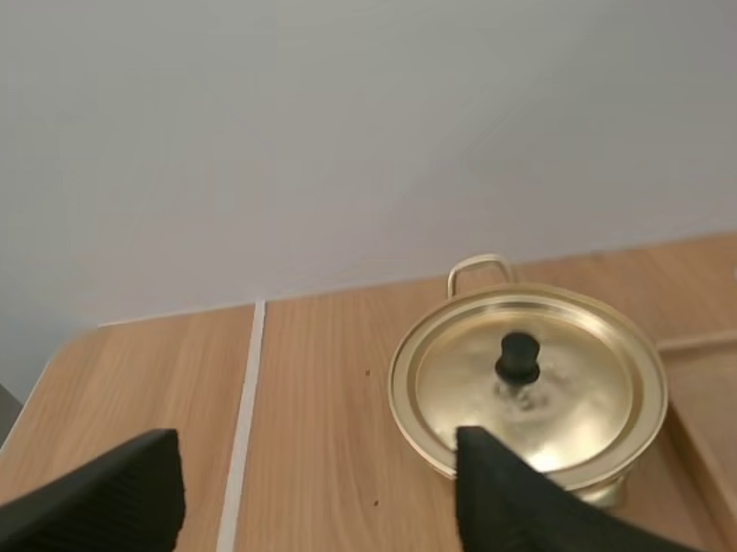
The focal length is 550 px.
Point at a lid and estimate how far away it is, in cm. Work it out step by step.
Location: (538, 364)
Opposite edges: (406, 336), (649, 444)
Apparent size = √((649 − 406)² + (444 − 336)²) = 266 px
Actual size ≈ 16.6 cm
Depth = focal length × actual size ÷ apparent size = 550 × 16.6 ÷ 266 = 34.3 cm
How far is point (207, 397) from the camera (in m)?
0.473
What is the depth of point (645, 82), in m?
0.419
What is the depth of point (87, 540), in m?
0.082
